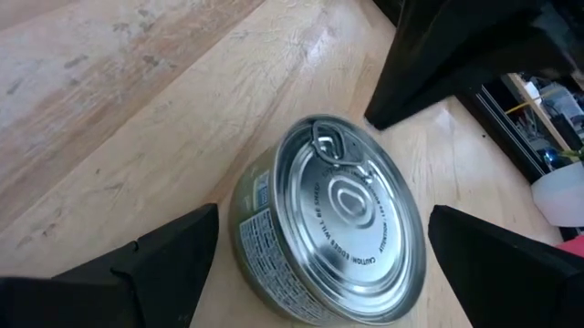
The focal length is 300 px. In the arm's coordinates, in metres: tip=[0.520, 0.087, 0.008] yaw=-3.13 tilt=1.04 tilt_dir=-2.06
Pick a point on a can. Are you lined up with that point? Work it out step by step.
Can: pixel (327, 233)
Going straight down, the gripper lands at: (322, 214)
Gap right in the image ≈ -0.004 m
Gap up in the image ≈ -0.009 m
Image right, in the arm's axes = (cos(yaw), sin(yaw)) = (cos(-3.13), sin(-3.13)) = (-1.000, -0.012)
Image up, in the arm's axes = (-sin(yaw), cos(yaw)) = (0.012, -1.000)
Move = gap right · image right + gap up · image up = -0.004 · (-1.000, -0.012) + (-0.009) · (0.012, -1.000) = (0.004, 0.009) m
Goal = tip + move = (0.520, 0.087) + (0.004, 0.009) = (0.524, 0.096) m
Length of the move = √(0.004² + 0.009²) = 0.010 m
Lined up (within 0.02 m)? 0.010 < 0.02, so yes
